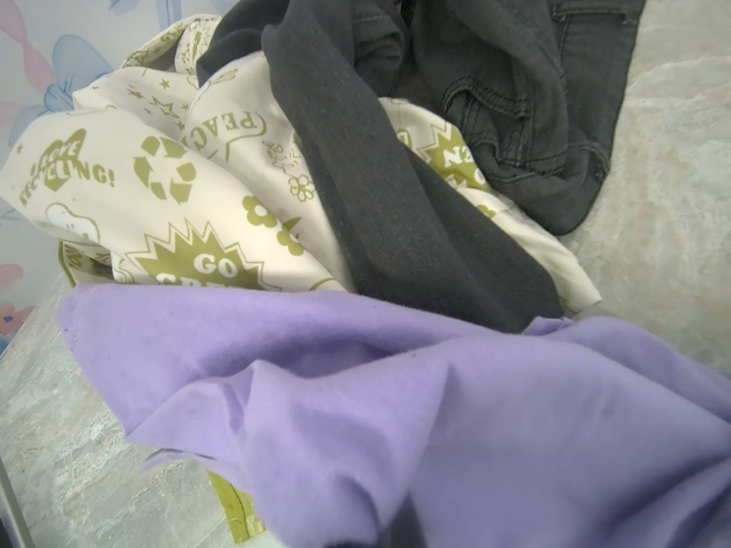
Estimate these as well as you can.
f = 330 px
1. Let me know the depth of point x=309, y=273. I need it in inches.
6.0 inches.
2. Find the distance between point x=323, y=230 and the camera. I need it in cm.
17.6 centimetres.
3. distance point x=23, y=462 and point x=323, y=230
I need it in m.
0.410 metres.
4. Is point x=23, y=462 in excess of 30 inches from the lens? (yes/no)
No.
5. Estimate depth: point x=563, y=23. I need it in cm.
25.7 centimetres.
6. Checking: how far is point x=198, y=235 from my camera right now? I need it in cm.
16.1 centimetres.
